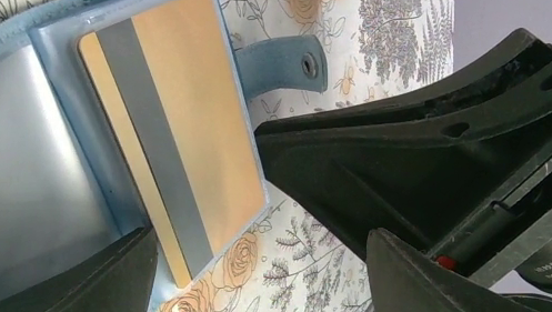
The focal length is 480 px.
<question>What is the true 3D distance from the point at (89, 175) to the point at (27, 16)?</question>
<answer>approximately 4.1 centimeters</answer>
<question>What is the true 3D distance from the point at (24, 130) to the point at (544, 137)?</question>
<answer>approximately 15.4 centimeters</answer>
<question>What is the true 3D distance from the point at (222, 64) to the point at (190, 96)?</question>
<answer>approximately 2.0 centimeters</answer>
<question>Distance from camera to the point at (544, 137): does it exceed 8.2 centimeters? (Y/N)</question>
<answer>Y</answer>
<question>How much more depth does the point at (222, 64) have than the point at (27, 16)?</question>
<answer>approximately 5.1 centimeters</answer>
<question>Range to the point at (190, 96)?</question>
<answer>approximately 15.2 centimeters</answer>
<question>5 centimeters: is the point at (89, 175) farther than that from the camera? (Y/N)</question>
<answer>Y</answer>
